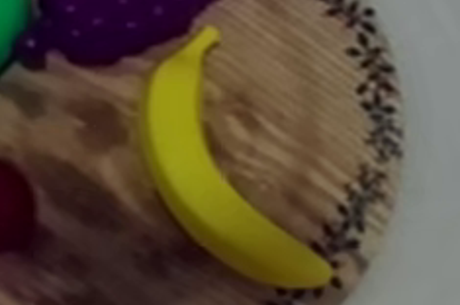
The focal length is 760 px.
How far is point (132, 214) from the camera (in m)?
0.38
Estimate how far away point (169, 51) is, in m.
0.40
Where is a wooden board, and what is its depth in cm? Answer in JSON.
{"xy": [114, 296], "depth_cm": 37.0}
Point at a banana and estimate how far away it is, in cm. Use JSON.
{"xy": [220, 219], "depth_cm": 35.3}
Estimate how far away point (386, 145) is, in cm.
40.5
